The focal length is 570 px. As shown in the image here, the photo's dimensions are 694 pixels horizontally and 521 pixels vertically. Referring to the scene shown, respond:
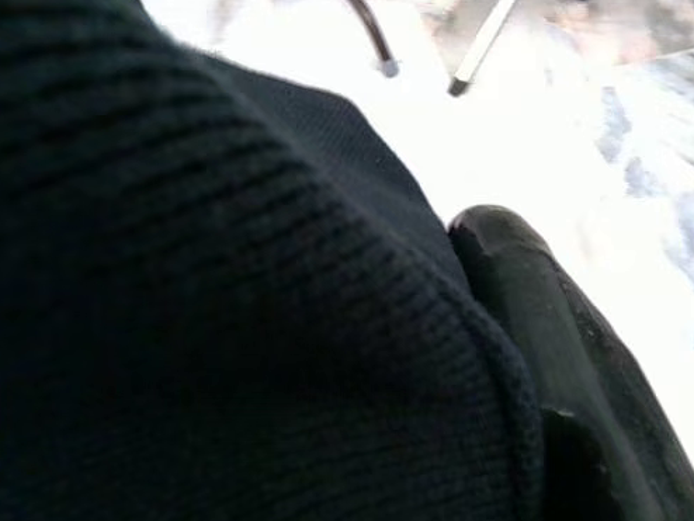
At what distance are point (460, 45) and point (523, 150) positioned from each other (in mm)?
262

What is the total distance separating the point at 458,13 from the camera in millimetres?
1115

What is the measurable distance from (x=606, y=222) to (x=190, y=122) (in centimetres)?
96.4

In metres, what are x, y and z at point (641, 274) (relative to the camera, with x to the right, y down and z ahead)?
(0.472, 0.022, 0.869)

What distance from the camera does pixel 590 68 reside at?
1.070 meters

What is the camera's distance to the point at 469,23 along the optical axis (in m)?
1.105

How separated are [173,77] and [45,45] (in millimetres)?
11

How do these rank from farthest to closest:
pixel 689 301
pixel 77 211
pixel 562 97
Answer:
pixel 562 97, pixel 689 301, pixel 77 211

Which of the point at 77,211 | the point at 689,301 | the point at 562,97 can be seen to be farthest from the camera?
the point at 562,97

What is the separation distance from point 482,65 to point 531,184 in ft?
0.900

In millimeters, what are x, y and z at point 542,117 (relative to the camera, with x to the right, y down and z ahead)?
(358, -261, 1004)

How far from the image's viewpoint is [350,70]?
1025 millimetres

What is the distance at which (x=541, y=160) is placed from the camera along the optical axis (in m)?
0.959

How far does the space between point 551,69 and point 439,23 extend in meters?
0.237

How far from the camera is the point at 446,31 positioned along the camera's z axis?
1090 millimetres

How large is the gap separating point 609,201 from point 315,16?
2.101 feet

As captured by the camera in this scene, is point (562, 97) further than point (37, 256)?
Yes

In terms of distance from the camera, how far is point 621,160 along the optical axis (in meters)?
0.969

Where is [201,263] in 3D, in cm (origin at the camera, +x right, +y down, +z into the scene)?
(-1.4, 0.0, 5.6)

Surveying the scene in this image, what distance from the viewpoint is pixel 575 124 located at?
1000 millimetres

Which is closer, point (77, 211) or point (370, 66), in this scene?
point (77, 211)

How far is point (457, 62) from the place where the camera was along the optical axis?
105.2 cm

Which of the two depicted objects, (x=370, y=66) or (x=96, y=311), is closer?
(x=96, y=311)
